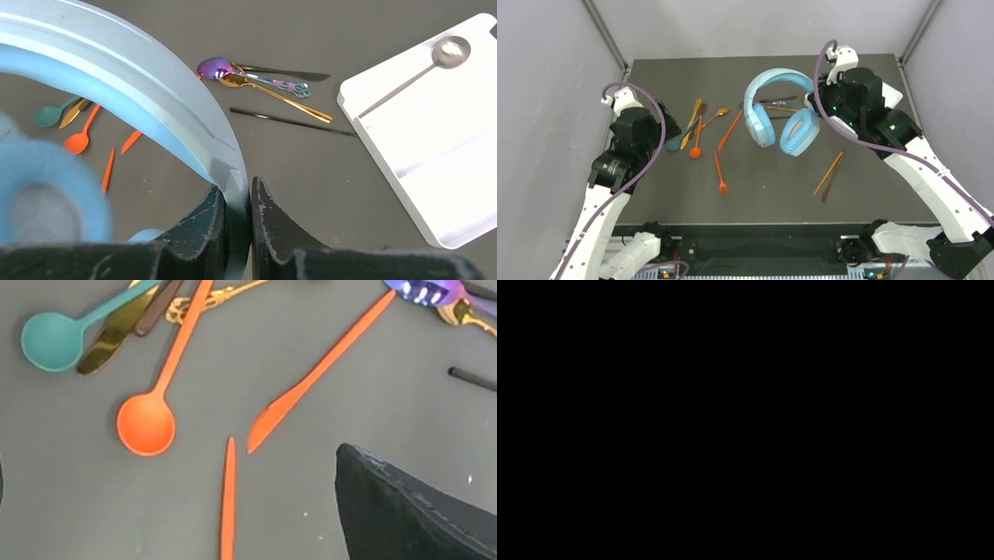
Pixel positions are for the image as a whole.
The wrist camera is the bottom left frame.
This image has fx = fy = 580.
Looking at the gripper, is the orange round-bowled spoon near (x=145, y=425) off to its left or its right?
left
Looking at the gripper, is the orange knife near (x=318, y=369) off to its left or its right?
right
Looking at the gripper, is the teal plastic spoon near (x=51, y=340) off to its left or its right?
left
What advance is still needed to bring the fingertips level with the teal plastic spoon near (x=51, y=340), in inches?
7.7 inches
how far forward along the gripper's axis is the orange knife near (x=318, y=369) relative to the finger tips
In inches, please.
8.7 inches
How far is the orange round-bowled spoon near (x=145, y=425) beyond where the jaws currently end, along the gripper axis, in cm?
15.9 centimeters
